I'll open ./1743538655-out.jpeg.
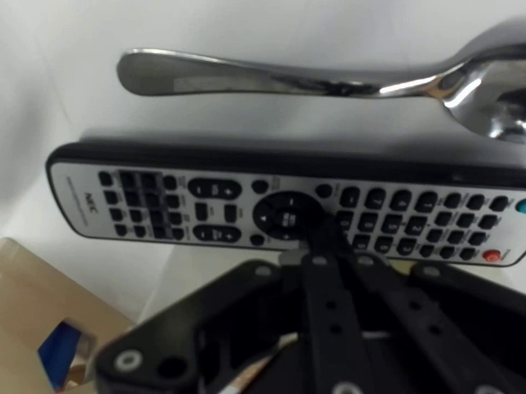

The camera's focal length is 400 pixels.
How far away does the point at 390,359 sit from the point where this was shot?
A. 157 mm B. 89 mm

B

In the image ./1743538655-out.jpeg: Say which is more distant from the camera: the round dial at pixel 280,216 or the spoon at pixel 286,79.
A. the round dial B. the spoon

A

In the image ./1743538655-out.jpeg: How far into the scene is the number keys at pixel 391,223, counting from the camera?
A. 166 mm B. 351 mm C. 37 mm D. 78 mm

A

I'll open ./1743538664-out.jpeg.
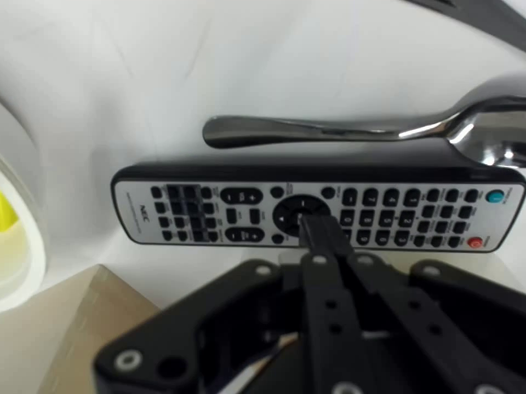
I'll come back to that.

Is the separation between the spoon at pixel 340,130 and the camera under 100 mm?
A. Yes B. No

B

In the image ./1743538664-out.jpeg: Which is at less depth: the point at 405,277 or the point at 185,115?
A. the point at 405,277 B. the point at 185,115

A

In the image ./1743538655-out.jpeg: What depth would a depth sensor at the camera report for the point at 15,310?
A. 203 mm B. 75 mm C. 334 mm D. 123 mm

A

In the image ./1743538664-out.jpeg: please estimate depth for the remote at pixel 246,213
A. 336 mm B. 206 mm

B

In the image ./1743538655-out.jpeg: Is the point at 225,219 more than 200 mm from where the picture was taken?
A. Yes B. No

B

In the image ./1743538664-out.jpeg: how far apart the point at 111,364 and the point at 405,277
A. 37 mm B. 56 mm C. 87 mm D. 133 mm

C

